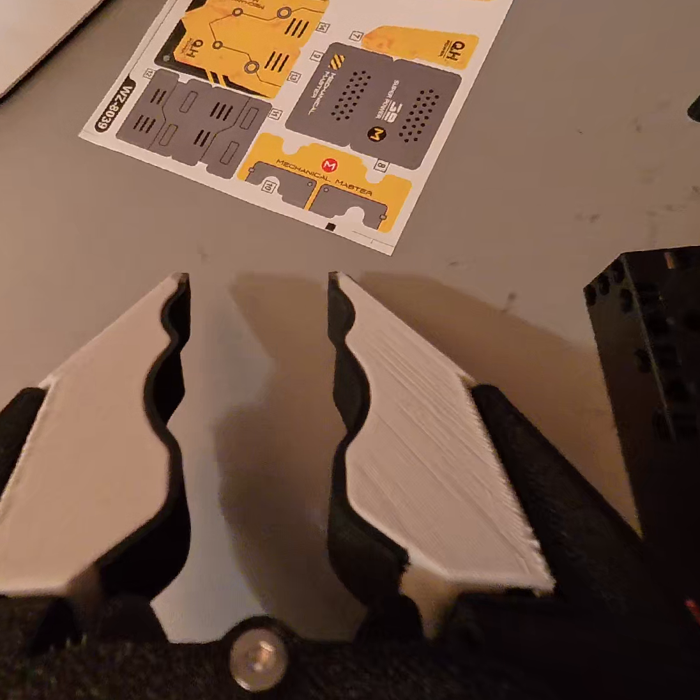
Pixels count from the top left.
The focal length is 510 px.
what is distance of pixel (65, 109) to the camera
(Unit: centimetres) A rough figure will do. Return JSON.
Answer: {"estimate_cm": 19}
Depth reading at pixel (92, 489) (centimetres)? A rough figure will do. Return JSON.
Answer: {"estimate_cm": 7}
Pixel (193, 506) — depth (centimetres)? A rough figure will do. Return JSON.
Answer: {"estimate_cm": 15}
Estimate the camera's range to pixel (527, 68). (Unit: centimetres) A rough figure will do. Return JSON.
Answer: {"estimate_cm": 19}
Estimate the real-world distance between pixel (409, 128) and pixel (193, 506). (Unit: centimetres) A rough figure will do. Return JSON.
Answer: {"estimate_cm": 14}
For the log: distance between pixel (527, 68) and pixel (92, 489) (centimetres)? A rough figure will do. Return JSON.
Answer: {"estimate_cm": 20}
